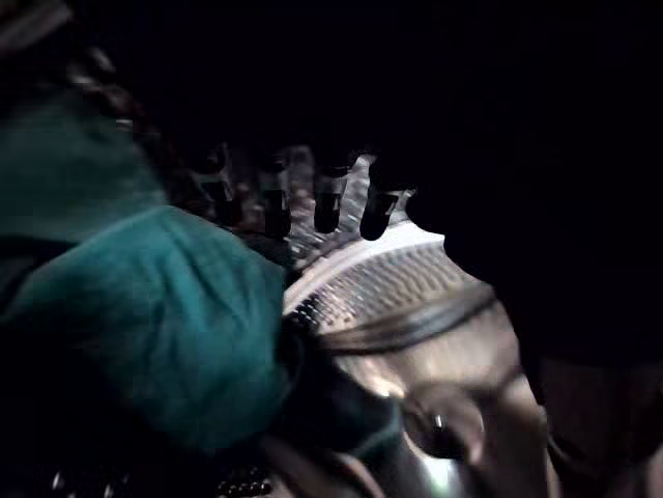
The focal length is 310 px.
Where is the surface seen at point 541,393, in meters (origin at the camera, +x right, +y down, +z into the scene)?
(0.055, 0.037, 0.086)

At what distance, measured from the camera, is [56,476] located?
89 mm

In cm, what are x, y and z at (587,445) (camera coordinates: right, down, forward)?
(6.6, 5.0, 8.3)

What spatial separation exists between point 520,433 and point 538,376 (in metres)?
0.117

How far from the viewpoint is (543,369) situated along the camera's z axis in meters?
0.078

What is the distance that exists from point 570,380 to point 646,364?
1.6 cm

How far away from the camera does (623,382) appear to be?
0.067 meters

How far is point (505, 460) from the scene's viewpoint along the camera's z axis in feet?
0.546

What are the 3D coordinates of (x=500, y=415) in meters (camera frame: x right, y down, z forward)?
(0.090, 0.088, 0.177)

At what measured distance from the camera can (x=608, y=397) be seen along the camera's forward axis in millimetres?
70

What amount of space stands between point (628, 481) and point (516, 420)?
3.68 inches

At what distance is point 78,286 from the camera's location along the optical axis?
108 millimetres

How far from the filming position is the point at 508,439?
6.70 inches

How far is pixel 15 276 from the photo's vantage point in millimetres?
153

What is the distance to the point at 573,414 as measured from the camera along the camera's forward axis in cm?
8.0
